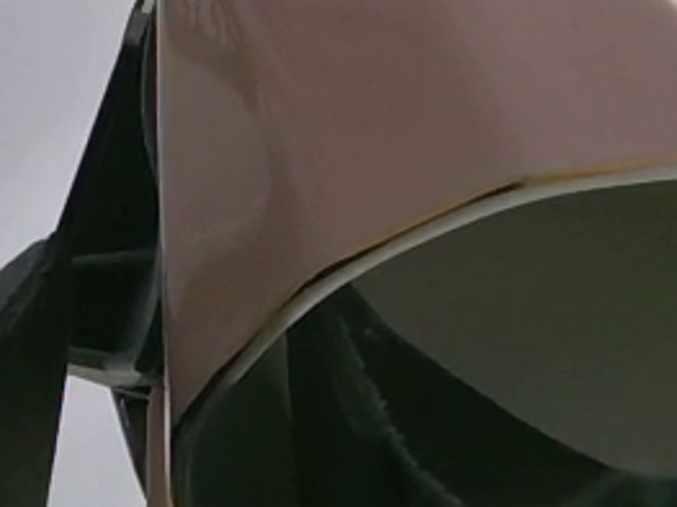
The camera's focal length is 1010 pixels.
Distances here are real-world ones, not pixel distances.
measured distance point (101, 454) to point (572, 155): 91.0 cm.
measured distance point (263, 214) to point (225, 243): 0.6 cm.
measured distance point (307, 274) to point (642, 137): 3.5 cm.
point (307, 274) depth estimate: 10.5 cm.
estimated depth of point (109, 1): 75.5 cm.
point (642, 137) z-depth: 10.0 cm.
camera depth of point (263, 214): 11.4 cm.
